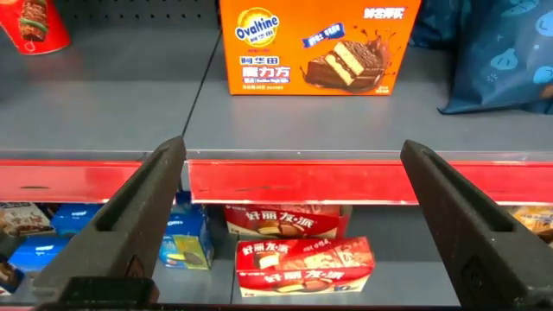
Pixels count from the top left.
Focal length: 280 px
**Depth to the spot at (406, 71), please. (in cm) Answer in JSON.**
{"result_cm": 34.3}

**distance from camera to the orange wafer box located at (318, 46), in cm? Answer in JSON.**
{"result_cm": 26.8}

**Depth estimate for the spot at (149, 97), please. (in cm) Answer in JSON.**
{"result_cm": 30.6}

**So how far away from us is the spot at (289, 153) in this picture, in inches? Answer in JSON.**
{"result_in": 9.5}

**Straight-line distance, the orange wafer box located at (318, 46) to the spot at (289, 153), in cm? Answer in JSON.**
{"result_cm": 11.1}

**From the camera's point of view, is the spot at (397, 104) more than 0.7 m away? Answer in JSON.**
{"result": false}

